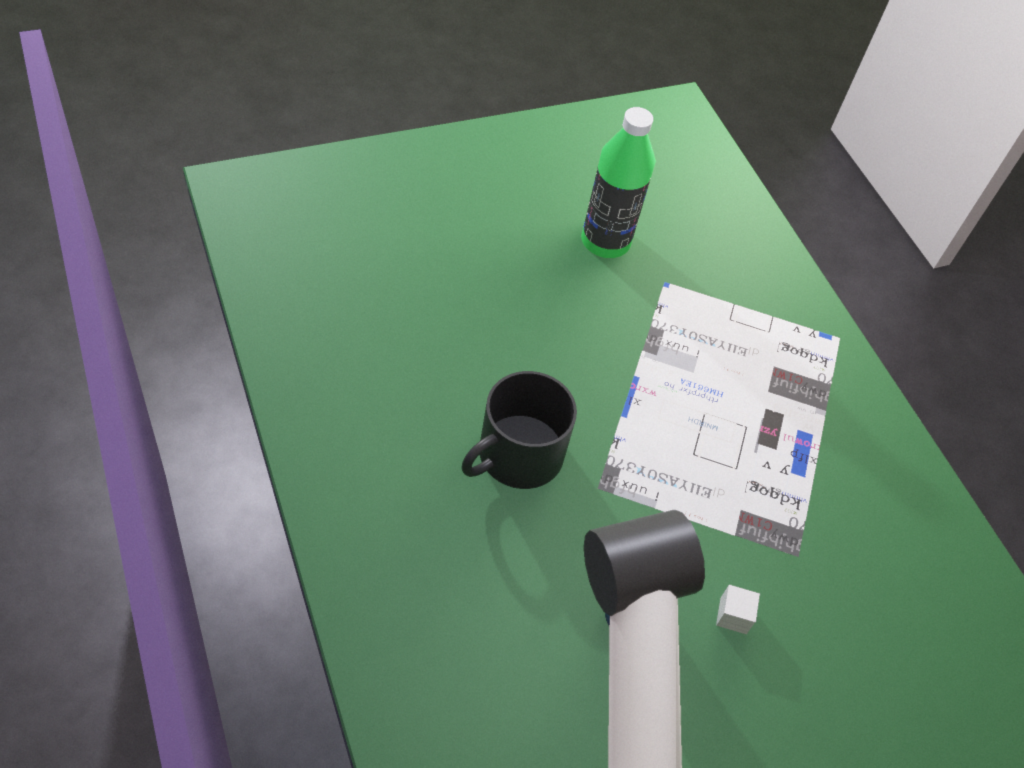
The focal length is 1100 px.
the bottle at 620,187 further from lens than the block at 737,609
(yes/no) Yes.
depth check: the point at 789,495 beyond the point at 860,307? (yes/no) No.
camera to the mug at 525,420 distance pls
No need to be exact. 115 cm.
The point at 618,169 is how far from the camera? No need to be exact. 119 cm.
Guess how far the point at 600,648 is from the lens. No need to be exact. 102 cm.
